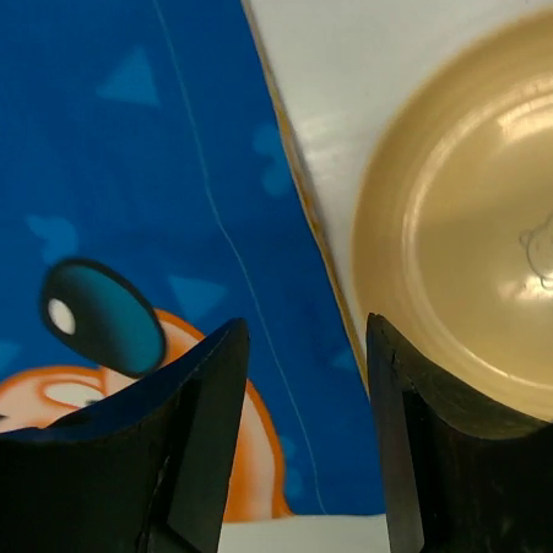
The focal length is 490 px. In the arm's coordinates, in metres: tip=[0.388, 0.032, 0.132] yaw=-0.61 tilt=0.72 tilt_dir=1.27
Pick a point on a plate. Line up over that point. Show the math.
Plate: pixel (532, 237)
Spot straight below the gripper: (359, 267)
Error right in the picture: about 0.077 m
Error up in the picture: about 0.015 m
Picture right, in the arm's axes = (cos(yaw), sin(yaw)) = (cos(-0.61), sin(-0.61)) = (0.820, -0.573)
Picture up, in the arm's axes = (-sin(yaw), cos(yaw)) = (0.573, 0.820)
Move = error right * picture right + error up * picture up = 0.077 * (0.820, -0.573) + 0.015 * (0.573, 0.820) = (0.072, -0.032) m
Goal = tip + move = (0.388, 0.032) + (0.072, -0.032) = (0.460, 0.000) m
Length of the move = sqrt(0.072^2 + (-0.032)^2) = 0.079 m
Lined up before moving (within 0.02 m)? 0.079 >= 0.02, so no
